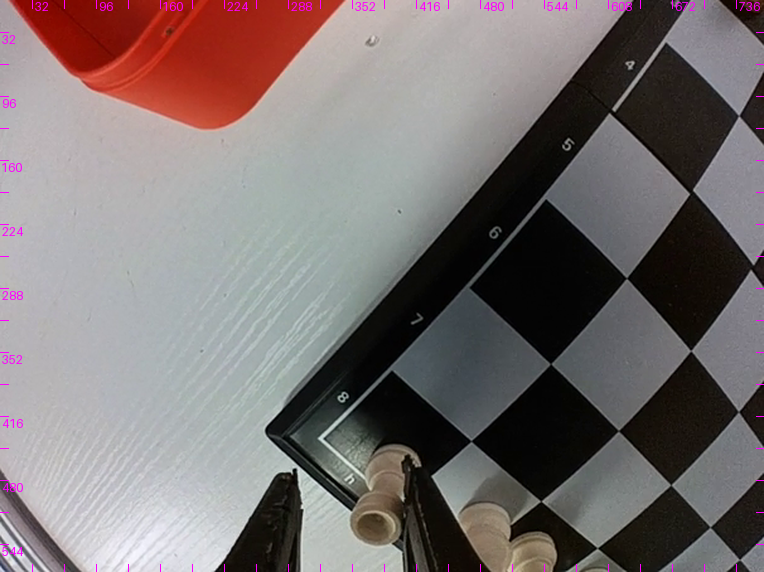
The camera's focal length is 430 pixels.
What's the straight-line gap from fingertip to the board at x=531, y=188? The separation between the fingertips and the board at x=531, y=188 measures 8.9 centimeters.
